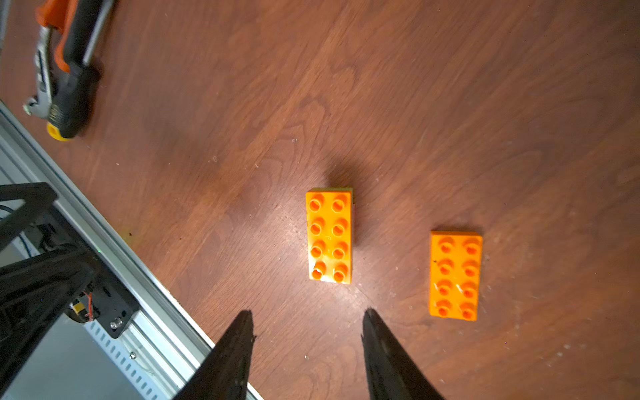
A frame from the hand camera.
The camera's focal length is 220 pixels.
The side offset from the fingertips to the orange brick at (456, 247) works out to 107 mm to the right.
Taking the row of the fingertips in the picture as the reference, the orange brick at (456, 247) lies above it.
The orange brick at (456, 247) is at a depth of 165 mm.
